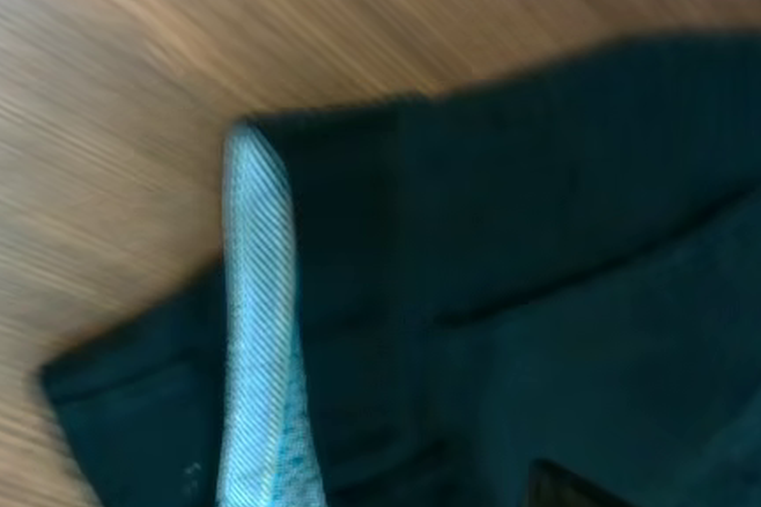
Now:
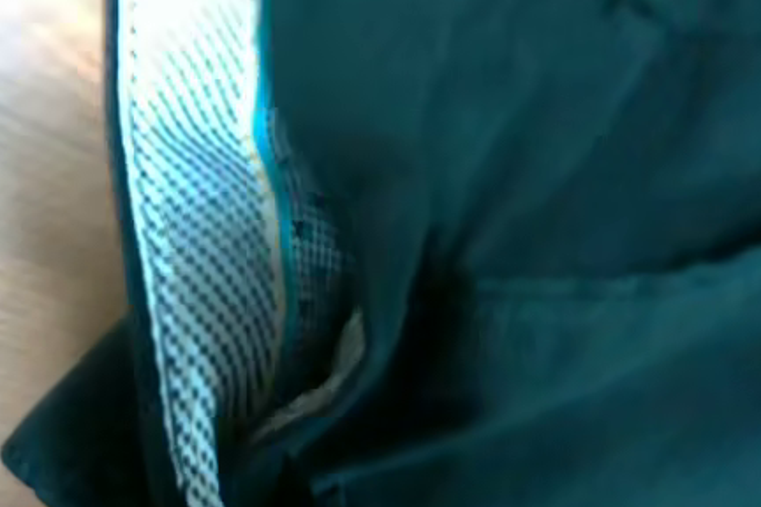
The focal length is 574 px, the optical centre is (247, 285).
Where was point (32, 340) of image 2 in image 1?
[120, 190]
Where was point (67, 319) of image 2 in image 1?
[138, 181]
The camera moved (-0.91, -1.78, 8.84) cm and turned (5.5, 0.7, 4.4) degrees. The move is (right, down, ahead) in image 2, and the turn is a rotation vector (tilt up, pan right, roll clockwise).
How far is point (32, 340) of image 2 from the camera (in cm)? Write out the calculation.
In image 1: (120, 190)
Lens distortion: small
With the camera's turn undone = (120, 190) rotated by (-5.5, -0.7, -4.4) degrees = (109, 256)
Parallax in y = 256 - 340 = -84 px
Pixels from centre = 256 - 285 = -29 px
Depth = (focal length * move down - pixels from centre * move ahead) / parallax = (574 * (-1.78) - (-29) * 8.84) / (-84) = (-1021.72 - (-256.36)) / (-84) = -765.36 / (-84) = 9.1 cm
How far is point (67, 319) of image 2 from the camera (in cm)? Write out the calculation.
In image 1: (138, 181)
Lens distortion: small
With the camera's turn undone = (138, 181) rotated by (-5.5, -0.7, -4.4) degrees = (127, 246)
Parallax in y = 246 - 319 = -73 px
Pixels from centre = 246 - 285 = -39 px
Depth = (focal length * move down - pixels from centre * move ahead) / parallax = (574 * (-1.78) - (-39) * 8.84) / (-73) = (-1021.72 - (-344.76)) / (-73) = -676.96 / (-73) = 9.3 cm
